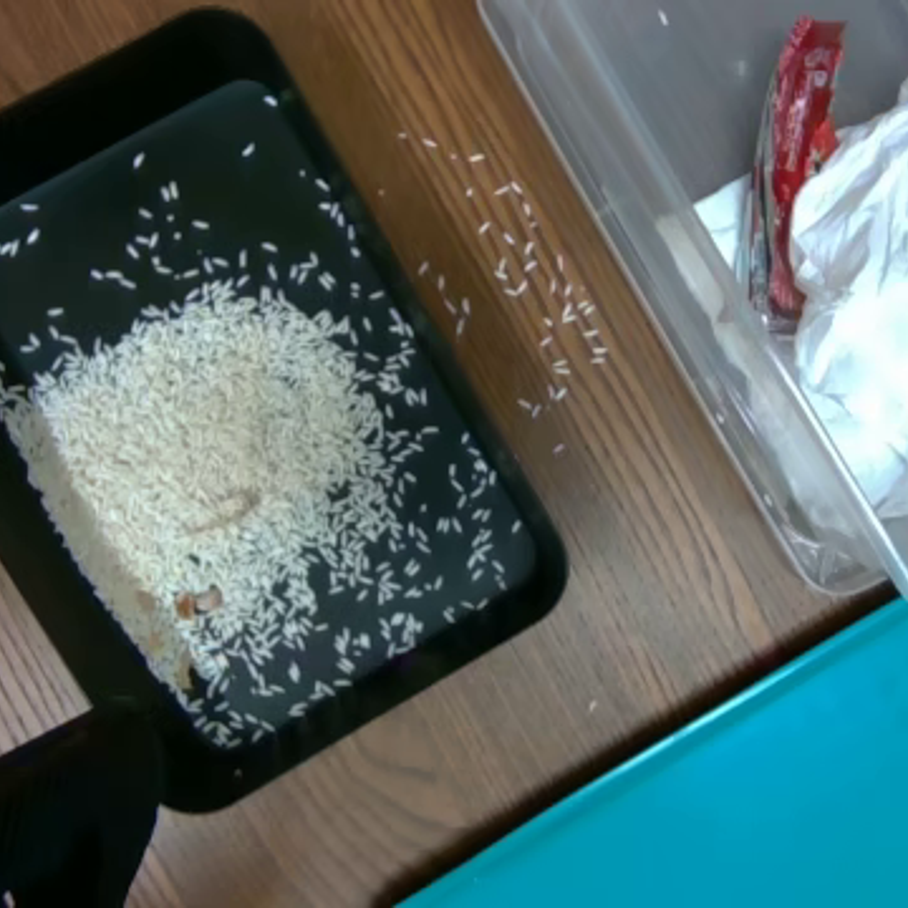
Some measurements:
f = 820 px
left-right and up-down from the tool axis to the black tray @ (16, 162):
22.0 centimetres left; 3.5 centimetres up
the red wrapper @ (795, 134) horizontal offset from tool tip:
10.0 centimetres right
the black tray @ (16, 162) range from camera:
33.0 centimetres
